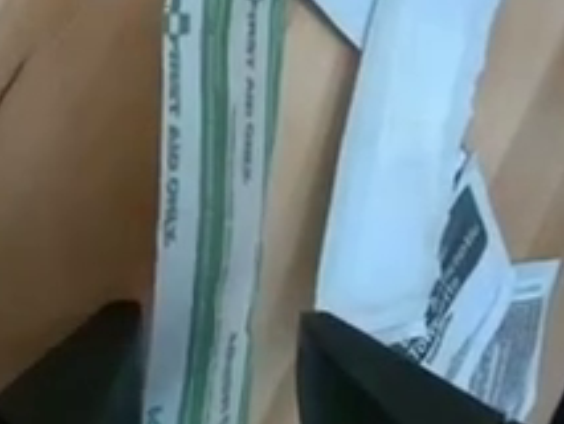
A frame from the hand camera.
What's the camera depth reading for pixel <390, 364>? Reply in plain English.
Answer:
The image puts pixel <390, 364> at a depth of 92 millimetres.
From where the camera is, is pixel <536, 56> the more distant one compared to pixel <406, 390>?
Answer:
yes
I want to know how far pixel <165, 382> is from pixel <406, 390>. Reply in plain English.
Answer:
A string stretched from pixel <165, 382> to pixel <406, 390> would measure 42 millimetres.
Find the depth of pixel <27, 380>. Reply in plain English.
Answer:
The range from the camera to pixel <27, 380> is 81 millimetres.
